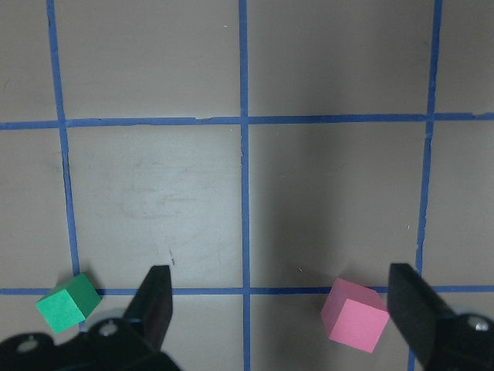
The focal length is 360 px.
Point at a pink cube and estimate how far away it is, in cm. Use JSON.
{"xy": [356, 316], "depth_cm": 44.1}
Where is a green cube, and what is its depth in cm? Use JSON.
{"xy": [71, 301], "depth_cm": 45.3}
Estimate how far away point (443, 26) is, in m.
0.437
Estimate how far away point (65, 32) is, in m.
0.443
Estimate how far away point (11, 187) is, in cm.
47.9
